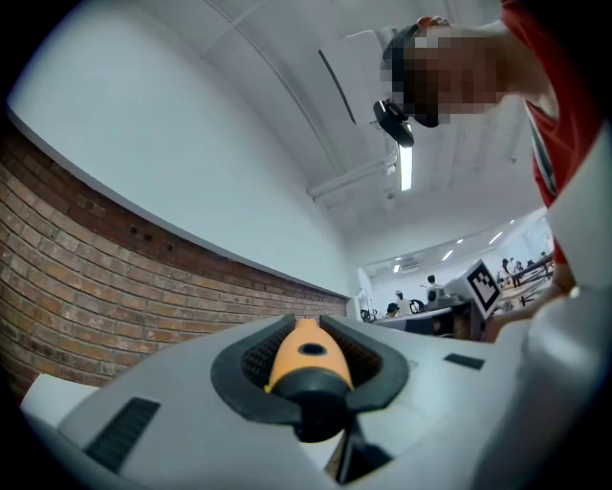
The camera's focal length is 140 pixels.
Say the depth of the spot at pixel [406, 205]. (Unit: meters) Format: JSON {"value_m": 3.05}
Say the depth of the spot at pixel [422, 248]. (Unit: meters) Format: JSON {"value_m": 2.65}
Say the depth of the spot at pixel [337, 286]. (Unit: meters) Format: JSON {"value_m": 2.21}
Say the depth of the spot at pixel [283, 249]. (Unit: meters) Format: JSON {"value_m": 1.20}
